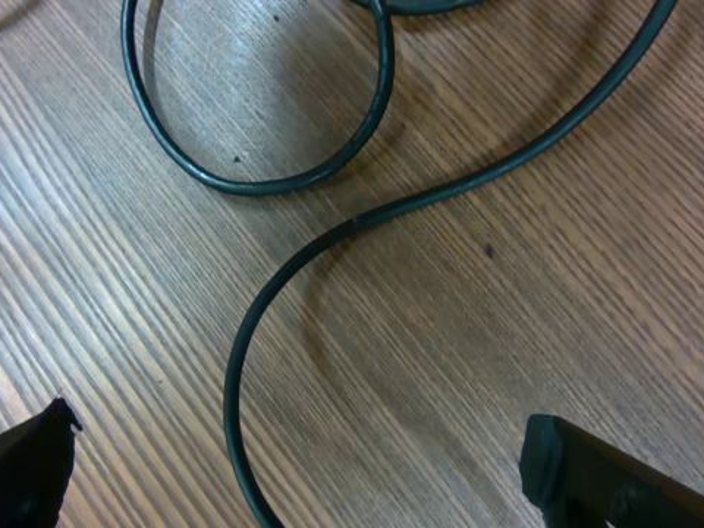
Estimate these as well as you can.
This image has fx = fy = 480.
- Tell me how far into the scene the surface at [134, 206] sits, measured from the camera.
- The depth is 7.9 inches.
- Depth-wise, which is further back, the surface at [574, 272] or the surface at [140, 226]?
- The surface at [140, 226] is farther.
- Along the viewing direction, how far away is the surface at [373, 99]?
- The depth is 7.1 inches.
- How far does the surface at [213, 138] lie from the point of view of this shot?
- Somewhere near 7.7 inches.
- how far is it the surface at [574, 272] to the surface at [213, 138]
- The distance is about 5.8 inches.
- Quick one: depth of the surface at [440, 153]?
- The surface at [440, 153] sits about 7.1 inches away.
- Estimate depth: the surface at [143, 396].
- Close to 7.9 inches.
